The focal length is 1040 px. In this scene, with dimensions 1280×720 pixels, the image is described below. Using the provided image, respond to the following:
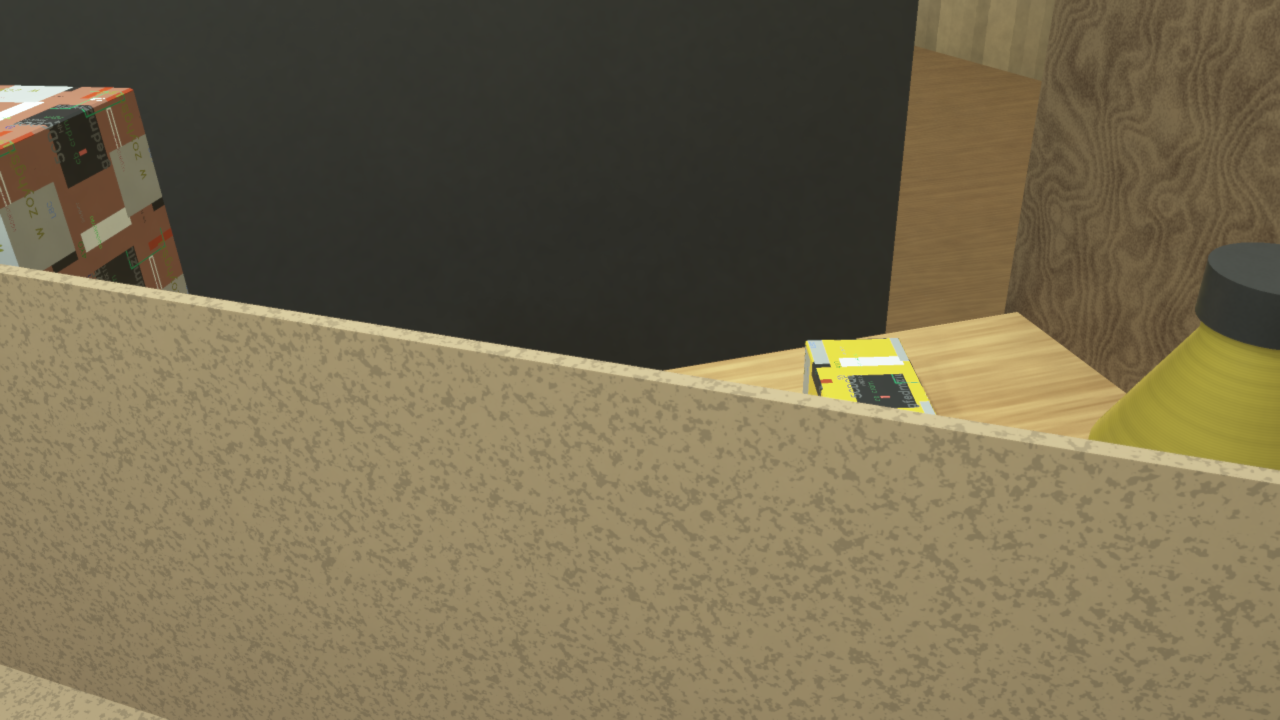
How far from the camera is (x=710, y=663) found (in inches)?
9.73

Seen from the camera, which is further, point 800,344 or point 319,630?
point 800,344

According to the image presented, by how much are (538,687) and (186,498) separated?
112 mm

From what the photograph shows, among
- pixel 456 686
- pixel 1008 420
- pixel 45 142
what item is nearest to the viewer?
pixel 456 686

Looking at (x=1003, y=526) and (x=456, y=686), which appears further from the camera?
(x=456, y=686)

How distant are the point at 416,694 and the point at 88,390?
0.12 meters

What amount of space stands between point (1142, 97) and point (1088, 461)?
356mm

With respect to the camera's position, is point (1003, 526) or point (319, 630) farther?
point (319, 630)

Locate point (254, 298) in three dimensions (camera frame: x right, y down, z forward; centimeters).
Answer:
(-24.7, -3.9, 66.4)

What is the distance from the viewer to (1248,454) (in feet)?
0.77

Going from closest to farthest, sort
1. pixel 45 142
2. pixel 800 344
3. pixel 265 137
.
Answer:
pixel 45 142 → pixel 265 137 → pixel 800 344

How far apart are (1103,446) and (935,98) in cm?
403.2

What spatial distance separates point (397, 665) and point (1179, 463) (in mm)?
208

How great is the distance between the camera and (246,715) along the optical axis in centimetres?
33.4

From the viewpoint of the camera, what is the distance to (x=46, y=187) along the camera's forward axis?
321mm

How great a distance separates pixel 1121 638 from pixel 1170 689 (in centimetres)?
1.5

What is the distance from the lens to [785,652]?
237 mm

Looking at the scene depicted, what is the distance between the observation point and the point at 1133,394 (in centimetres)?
26.1

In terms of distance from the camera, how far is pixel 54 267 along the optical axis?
327 millimetres

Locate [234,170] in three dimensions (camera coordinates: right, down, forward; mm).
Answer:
(-244, -114, 623)

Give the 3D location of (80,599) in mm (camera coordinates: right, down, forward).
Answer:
(-182, 78, 336)

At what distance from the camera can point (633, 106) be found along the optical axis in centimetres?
67.1

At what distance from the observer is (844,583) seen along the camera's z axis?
8.71 inches
